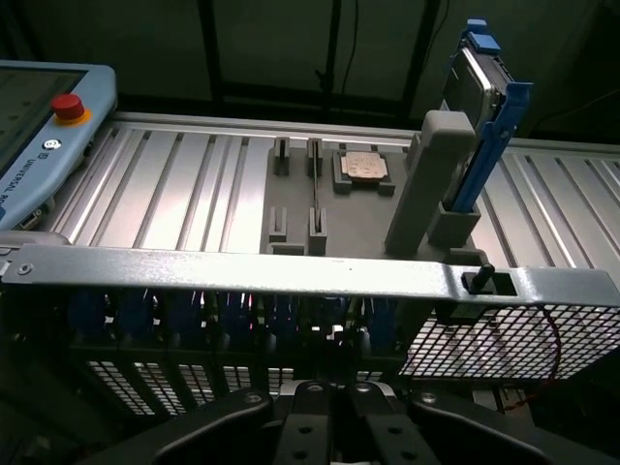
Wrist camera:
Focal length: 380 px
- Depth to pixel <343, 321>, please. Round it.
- Depth: 7 in.
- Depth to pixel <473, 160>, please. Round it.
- Depth: 12 in.
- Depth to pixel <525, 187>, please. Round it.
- Depth: 18 in.
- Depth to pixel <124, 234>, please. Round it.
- Depth: 14 in.
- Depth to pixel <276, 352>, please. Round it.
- Depth: 6 in.
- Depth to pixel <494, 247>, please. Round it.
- Depth: 15 in.
